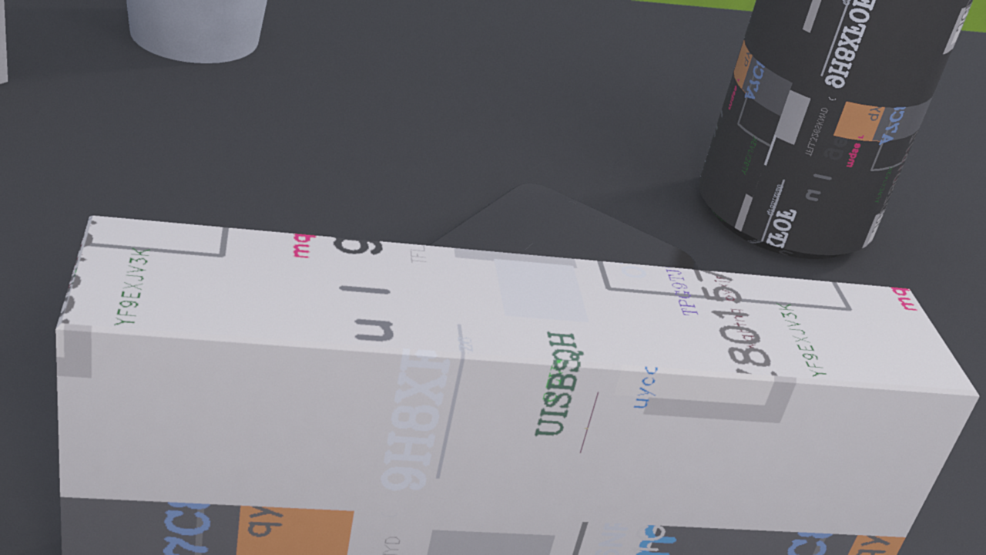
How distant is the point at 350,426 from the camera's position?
238 mm

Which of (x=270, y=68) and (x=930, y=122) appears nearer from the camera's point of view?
(x=270, y=68)

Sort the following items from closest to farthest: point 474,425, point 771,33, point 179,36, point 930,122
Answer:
point 474,425 < point 771,33 < point 179,36 < point 930,122

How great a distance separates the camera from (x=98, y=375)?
8.81 inches

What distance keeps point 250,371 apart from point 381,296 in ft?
0.099

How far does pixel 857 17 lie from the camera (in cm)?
40.7

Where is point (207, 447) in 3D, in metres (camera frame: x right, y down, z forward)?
(-0.055, 0.033, 0.237)

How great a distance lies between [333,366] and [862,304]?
12.0 centimetres

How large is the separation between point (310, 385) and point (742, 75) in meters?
0.269

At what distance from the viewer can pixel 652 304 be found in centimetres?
25.6

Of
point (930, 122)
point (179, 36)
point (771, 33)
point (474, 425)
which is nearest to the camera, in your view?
point (474, 425)

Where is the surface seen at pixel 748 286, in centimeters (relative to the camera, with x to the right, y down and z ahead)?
(5.6, 0.2, 26.9)

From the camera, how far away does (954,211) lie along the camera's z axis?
1.712ft

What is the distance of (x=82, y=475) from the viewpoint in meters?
0.237

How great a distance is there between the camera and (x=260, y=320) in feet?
0.749

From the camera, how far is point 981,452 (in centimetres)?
38.6

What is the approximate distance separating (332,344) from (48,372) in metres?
0.148

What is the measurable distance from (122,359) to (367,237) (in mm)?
205

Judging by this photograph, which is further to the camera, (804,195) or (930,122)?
(930,122)

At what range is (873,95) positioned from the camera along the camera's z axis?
0.421 m

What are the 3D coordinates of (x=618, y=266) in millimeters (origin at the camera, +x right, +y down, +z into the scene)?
(27, -2, 266)

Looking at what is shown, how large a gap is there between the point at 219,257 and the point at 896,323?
0.145 meters
